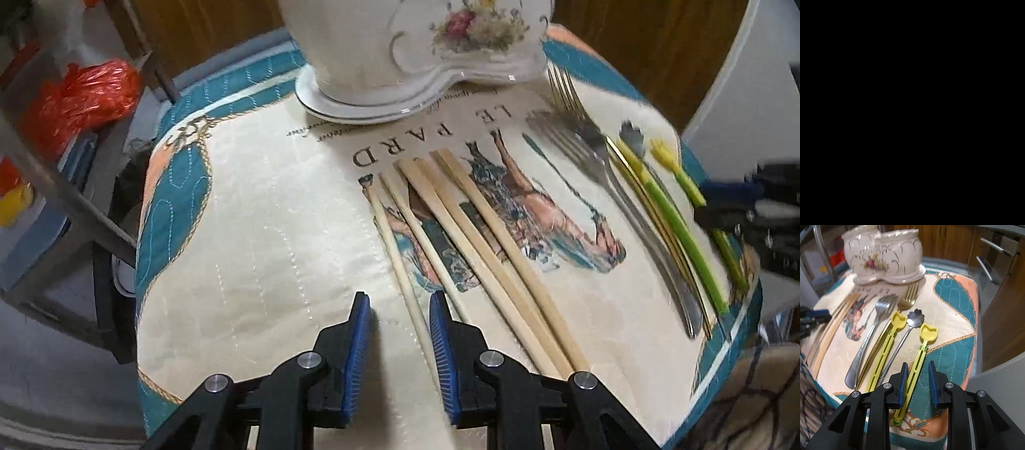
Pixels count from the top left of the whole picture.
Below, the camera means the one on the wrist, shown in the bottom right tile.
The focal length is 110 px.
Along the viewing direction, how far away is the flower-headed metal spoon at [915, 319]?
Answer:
Roughly 16.4 centimetres.
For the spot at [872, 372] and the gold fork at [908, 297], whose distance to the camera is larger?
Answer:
The gold fork at [908, 297].
